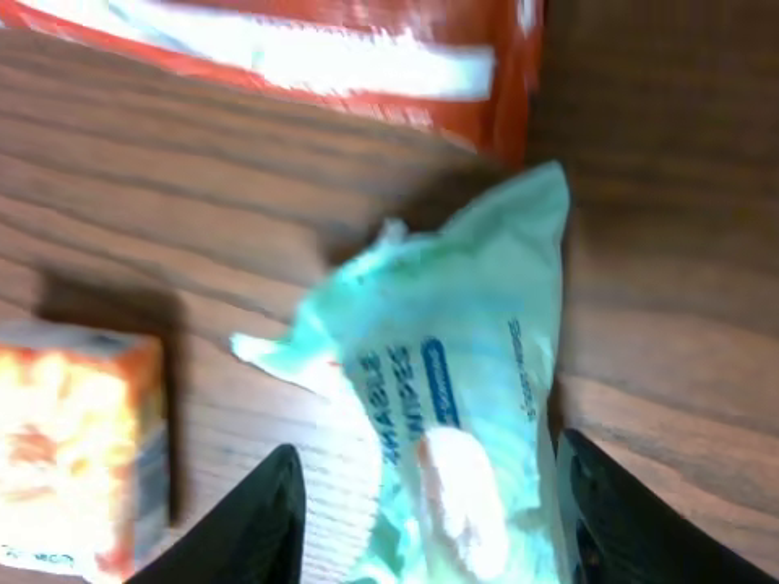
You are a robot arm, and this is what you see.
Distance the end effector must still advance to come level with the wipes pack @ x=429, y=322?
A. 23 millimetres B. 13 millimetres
A
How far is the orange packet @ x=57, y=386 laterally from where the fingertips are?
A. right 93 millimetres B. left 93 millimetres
B
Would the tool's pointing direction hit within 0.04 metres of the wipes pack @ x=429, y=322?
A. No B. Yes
B
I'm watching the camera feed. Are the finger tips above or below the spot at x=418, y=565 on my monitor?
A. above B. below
A
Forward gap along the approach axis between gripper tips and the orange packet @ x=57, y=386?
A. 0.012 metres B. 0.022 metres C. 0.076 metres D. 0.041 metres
D
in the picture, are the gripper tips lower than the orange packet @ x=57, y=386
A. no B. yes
B
